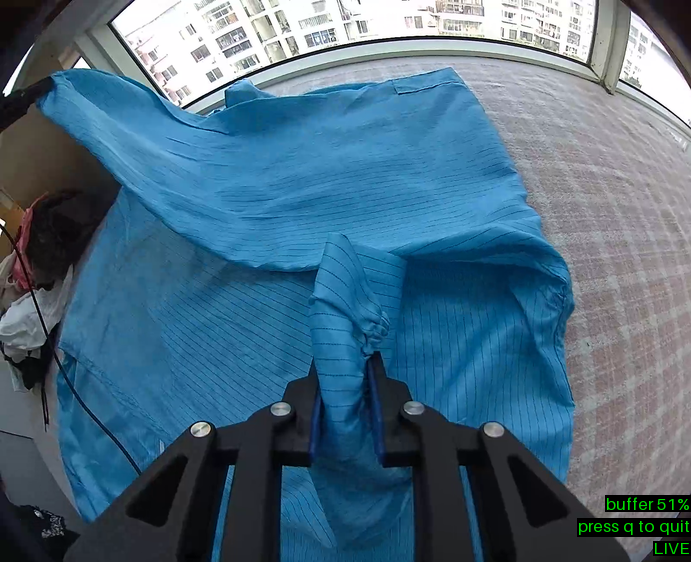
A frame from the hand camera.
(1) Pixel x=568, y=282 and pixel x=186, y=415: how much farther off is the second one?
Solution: About 0.047 m further away.
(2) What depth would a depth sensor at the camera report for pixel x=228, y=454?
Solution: Approximately 0.061 m.
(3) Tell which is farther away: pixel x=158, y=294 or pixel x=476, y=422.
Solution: Looks like pixel x=158, y=294.
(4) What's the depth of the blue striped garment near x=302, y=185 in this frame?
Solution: 0.210 m, roughly.
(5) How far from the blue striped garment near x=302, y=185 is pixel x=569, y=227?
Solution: Around 0.232 m.
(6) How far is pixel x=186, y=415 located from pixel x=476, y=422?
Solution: Around 0.201 m.
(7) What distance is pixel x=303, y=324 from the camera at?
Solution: 0.163 m or so.
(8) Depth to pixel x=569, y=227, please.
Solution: It's about 0.159 m away.
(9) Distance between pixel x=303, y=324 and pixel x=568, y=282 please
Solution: About 0.165 m, straight-line.
